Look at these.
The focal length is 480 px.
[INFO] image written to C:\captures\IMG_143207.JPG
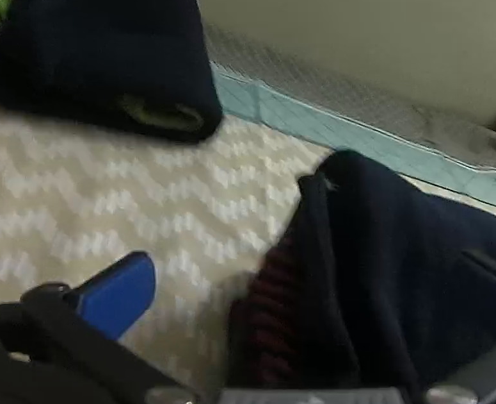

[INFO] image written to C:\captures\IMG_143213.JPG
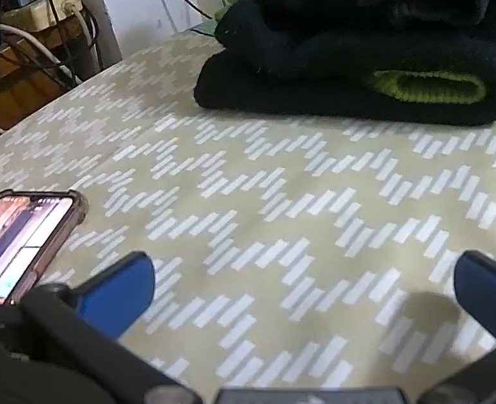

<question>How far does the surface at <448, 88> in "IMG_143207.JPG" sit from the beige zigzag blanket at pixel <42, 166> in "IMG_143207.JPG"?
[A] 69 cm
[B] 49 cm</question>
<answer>B</answer>
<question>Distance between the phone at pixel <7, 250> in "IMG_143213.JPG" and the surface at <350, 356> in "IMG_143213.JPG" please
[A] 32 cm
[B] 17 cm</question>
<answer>B</answer>
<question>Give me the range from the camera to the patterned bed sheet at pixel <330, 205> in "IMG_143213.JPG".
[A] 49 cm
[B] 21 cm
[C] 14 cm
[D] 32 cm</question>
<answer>B</answer>
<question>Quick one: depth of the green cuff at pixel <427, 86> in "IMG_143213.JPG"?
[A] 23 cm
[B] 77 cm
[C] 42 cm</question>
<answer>A</answer>
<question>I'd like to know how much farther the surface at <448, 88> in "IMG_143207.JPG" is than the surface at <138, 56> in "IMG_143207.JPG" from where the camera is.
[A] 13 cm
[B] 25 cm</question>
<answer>B</answer>
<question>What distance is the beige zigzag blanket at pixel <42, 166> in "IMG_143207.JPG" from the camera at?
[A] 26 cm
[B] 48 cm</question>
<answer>A</answer>
